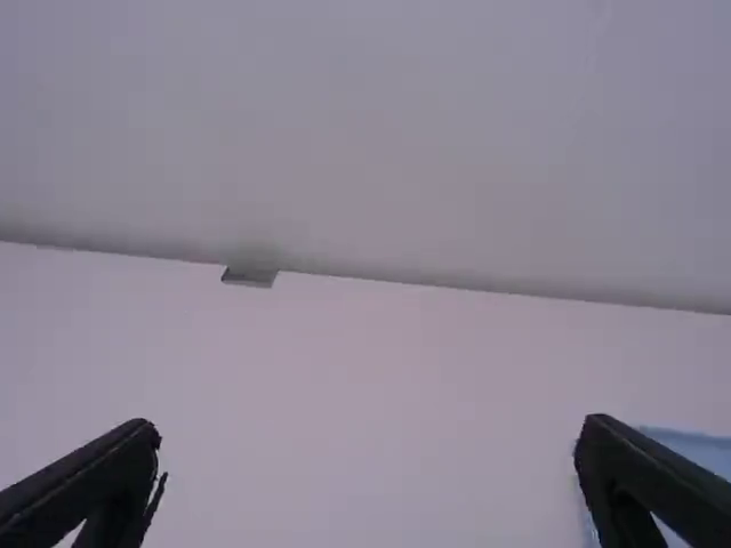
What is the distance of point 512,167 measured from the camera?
429 millimetres

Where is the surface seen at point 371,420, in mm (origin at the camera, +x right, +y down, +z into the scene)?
(4, 127, 401)

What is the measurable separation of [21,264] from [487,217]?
0.575m

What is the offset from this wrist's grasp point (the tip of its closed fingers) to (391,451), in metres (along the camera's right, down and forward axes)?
(0.020, 0.112, 0.285)

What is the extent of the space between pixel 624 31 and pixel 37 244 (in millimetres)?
734

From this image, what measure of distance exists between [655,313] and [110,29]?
0.617 meters

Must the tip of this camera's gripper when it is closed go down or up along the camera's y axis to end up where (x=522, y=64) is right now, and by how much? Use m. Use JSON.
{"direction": "up", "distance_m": 0.212}

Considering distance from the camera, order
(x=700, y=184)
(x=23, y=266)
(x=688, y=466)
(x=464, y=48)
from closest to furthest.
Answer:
(x=688, y=466), (x=464, y=48), (x=700, y=184), (x=23, y=266)

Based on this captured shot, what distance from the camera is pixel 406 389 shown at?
0.424 m

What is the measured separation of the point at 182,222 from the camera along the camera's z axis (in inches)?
21.70

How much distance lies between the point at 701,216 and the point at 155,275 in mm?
594

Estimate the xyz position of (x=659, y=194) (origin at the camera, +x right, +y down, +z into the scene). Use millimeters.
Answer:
(276, -80, 419)

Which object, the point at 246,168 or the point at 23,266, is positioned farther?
the point at 23,266

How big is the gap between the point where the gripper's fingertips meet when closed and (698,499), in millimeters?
56

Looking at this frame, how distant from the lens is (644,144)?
0.390m

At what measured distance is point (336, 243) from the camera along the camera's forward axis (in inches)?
20.96

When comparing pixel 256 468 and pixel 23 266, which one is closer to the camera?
pixel 256 468

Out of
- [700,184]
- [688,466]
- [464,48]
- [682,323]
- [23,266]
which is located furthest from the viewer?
[23,266]

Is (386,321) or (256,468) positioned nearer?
(256,468)

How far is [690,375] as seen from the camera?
1.404 feet

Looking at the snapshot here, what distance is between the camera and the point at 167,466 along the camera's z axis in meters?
0.373

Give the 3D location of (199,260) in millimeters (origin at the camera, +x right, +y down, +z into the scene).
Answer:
(-221, -24, 591)

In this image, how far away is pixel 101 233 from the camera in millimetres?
589

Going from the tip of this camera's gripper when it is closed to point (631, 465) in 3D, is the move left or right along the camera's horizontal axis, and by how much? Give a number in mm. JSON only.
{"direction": "right", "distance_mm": 45}

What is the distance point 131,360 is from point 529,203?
1.421ft

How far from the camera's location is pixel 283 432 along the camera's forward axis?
0.395 m

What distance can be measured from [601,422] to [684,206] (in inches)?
17.08
